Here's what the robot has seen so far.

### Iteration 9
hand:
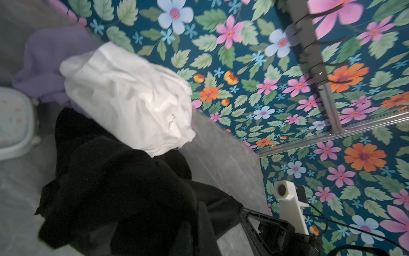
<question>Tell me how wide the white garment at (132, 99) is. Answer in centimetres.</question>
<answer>17.0 cm</answer>

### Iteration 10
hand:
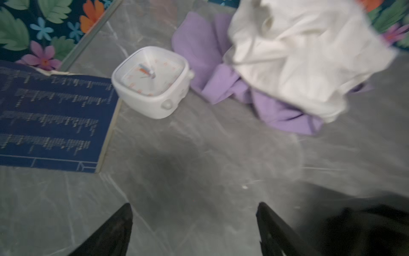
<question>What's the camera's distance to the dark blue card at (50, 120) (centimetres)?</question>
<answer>19.2 cm</answer>
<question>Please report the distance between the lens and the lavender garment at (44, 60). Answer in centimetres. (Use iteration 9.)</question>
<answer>28.6 cm</answer>
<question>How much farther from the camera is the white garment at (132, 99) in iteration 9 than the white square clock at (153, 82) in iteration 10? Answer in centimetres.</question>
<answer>8.7 cm</answer>
